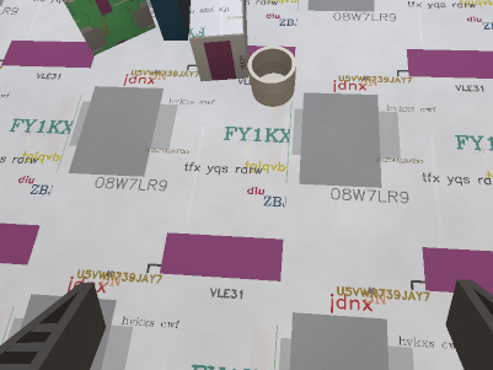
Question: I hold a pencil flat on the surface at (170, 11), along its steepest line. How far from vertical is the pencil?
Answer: about 0 deg

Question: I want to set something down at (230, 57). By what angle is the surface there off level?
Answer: about 90 deg

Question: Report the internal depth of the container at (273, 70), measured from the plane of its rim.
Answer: about 2.6 cm

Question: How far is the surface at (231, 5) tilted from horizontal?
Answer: about 0 deg

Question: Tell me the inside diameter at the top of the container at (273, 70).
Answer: about 3.0 cm

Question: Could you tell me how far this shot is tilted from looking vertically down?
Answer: about 27 deg

